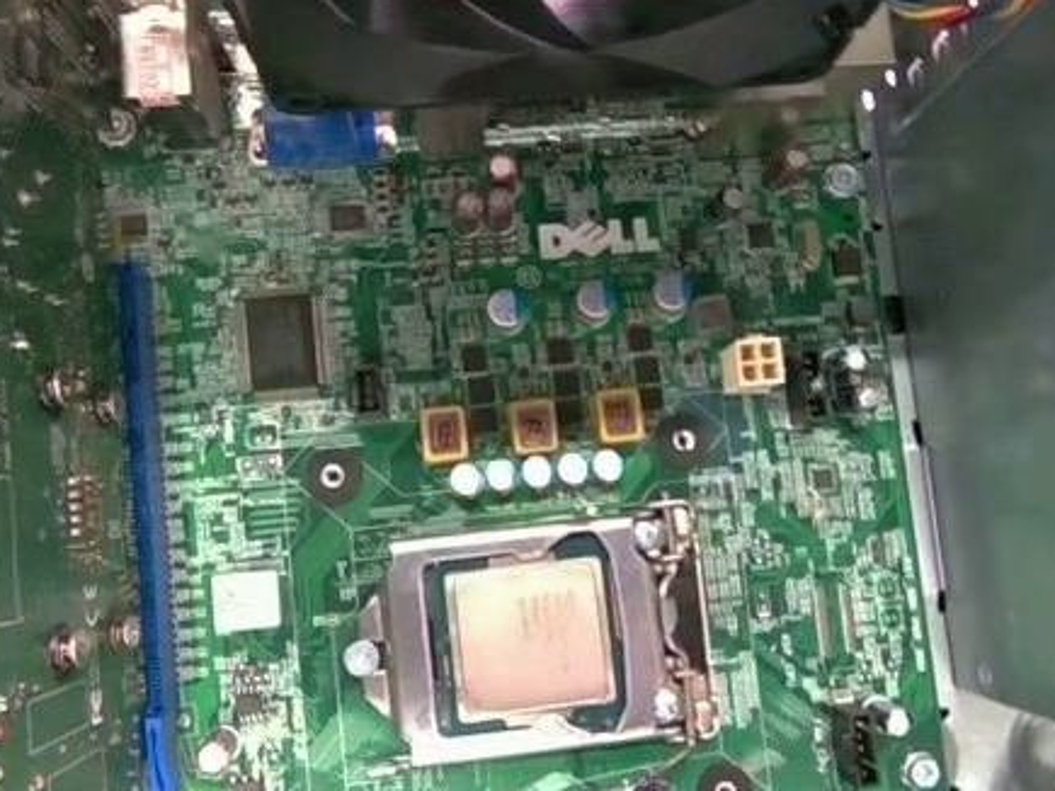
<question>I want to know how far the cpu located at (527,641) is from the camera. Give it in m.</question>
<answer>About 0.197 metres</answer>
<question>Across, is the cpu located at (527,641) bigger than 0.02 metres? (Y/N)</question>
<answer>Y</answer>
